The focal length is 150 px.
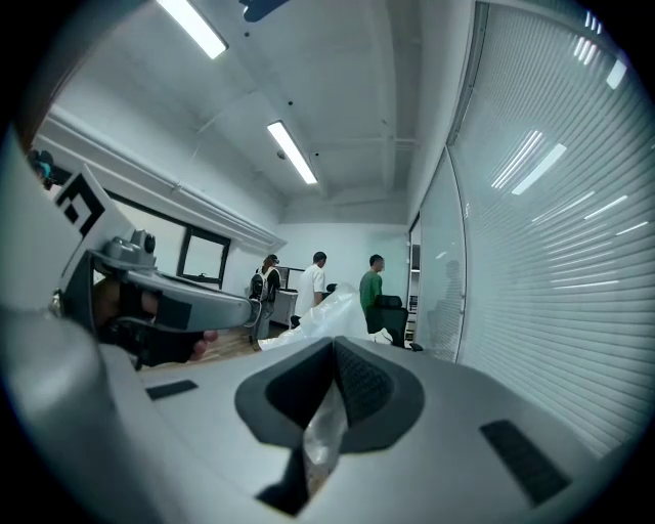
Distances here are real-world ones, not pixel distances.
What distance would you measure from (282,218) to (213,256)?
199.3 centimetres

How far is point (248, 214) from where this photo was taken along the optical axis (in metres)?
3.023

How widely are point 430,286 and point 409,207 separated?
1936mm

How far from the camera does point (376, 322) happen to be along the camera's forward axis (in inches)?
68.99

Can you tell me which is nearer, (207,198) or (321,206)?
(207,198)

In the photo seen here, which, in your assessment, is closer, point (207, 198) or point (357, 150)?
point (207, 198)

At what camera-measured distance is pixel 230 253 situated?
2.912 m

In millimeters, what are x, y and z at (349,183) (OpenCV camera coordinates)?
(424, -1784, 3371)

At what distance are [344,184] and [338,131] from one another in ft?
4.491

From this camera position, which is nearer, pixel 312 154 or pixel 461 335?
pixel 461 335

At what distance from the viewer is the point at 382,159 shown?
2.552 meters

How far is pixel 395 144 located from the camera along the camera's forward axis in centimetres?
201.3

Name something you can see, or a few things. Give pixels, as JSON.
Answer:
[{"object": "wrapping", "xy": [331, 311]}]

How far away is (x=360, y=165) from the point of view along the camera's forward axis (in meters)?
2.802

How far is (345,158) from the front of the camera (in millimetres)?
2663

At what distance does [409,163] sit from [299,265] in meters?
3.203

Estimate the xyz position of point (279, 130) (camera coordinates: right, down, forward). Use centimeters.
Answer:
(-64.6, -162.7, 154.4)

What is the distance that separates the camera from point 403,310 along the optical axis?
5.770 ft
